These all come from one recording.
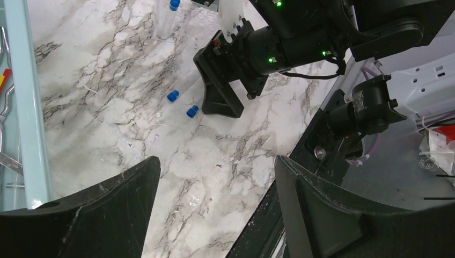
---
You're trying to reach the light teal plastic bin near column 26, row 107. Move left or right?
left

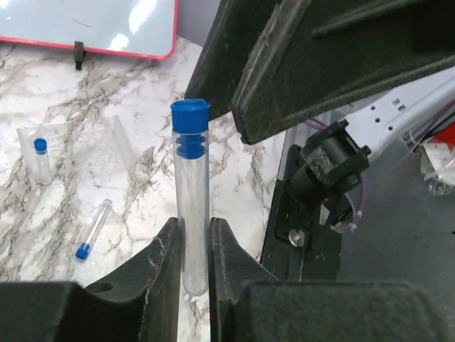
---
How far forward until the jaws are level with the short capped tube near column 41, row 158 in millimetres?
181 mm

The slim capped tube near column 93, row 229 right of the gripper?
no

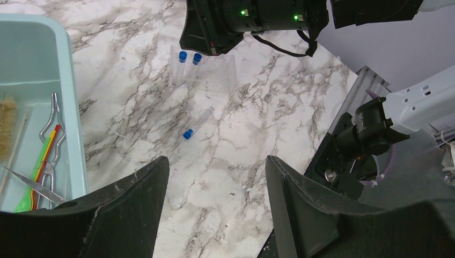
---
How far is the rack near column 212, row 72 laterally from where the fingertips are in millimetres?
left by 28 mm

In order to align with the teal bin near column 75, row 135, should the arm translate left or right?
left

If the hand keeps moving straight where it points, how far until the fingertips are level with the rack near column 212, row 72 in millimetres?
336 mm

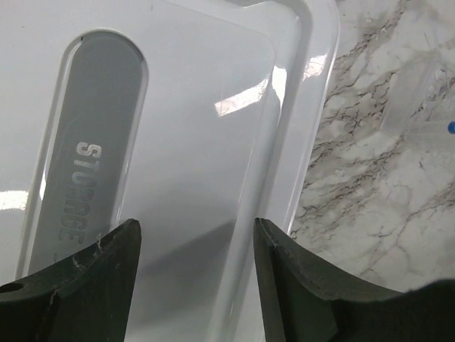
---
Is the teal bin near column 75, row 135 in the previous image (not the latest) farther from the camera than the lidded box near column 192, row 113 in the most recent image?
yes

